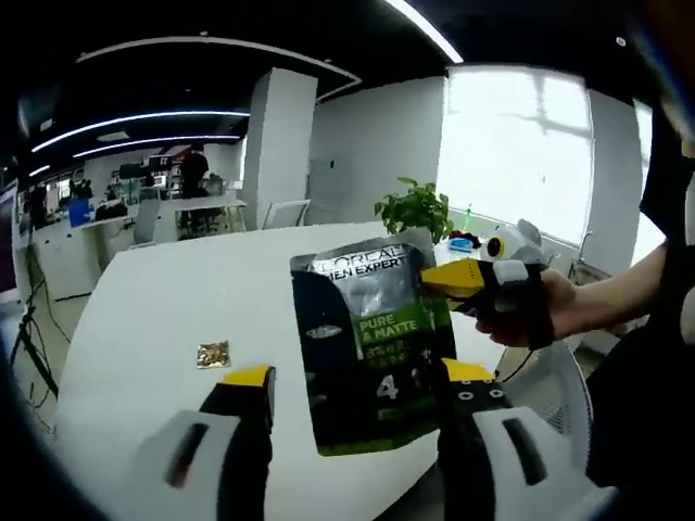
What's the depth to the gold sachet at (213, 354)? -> Roughly 329 millimeters from the viewpoint.
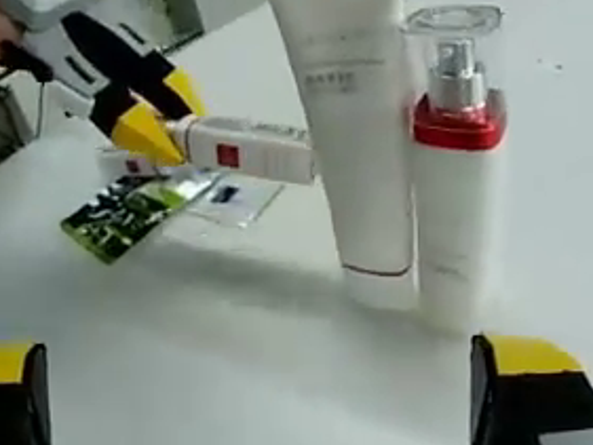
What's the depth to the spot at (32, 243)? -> Roughly 397 millimeters from the viewpoint.
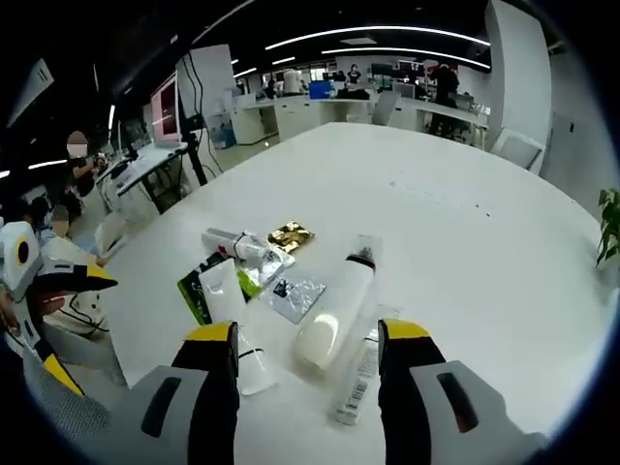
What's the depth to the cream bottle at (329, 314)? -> Roughly 183 millimeters from the viewpoint.
